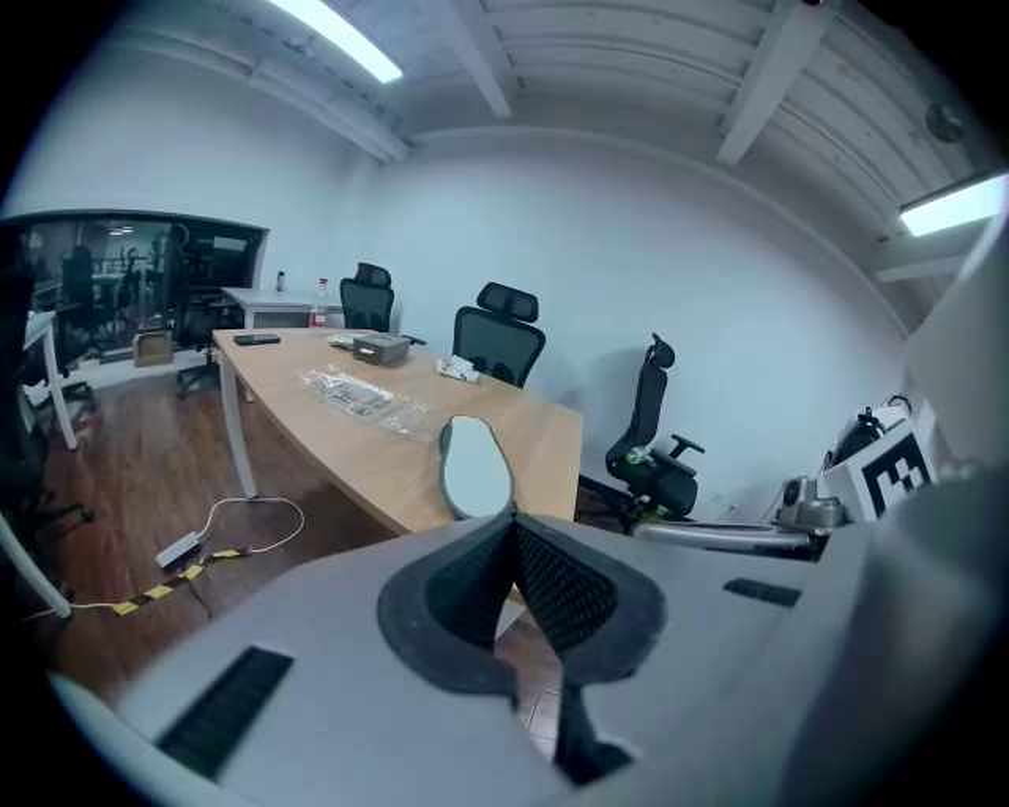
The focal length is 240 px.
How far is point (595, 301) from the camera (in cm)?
152.2
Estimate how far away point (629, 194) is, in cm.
125.6
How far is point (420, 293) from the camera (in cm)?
190.0
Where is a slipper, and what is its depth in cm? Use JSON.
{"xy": [470, 468], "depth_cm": 34.2}
